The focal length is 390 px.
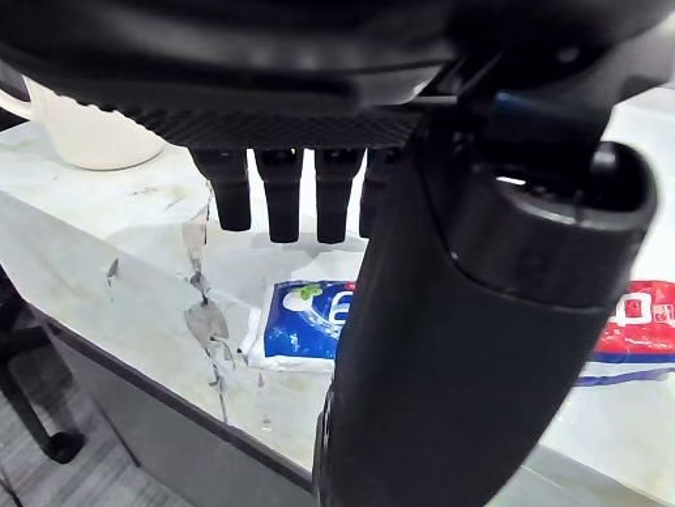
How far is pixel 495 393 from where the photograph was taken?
0.207 ft

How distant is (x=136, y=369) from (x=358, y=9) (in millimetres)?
355

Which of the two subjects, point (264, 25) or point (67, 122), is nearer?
point (264, 25)

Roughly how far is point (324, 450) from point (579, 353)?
65mm

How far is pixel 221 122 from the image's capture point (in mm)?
74

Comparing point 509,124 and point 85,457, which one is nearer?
point 509,124

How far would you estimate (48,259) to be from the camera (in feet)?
0.92

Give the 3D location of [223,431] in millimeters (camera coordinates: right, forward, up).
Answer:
(-94, 318, -147)

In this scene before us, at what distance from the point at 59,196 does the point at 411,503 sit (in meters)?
0.27

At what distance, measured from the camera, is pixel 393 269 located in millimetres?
63

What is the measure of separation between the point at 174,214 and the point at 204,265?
52 mm

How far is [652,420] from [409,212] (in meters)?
0.17

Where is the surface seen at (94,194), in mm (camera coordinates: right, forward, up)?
(-160, 256, 39)

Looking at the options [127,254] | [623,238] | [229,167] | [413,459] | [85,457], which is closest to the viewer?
[623,238]

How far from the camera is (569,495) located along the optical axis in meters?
0.16

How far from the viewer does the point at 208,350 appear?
0.25 m

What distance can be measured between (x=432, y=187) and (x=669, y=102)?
0.54m

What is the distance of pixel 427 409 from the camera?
6.8cm

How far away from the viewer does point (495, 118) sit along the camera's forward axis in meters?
0.05

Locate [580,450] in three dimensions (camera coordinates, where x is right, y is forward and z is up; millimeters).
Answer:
(94, 152, -76)

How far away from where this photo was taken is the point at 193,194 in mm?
262

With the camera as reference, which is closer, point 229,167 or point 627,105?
point 229,167

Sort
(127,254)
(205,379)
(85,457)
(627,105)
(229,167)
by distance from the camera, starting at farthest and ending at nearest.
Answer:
(85,457) > (627,105) > (205,379) > (127,254) > (229,167)
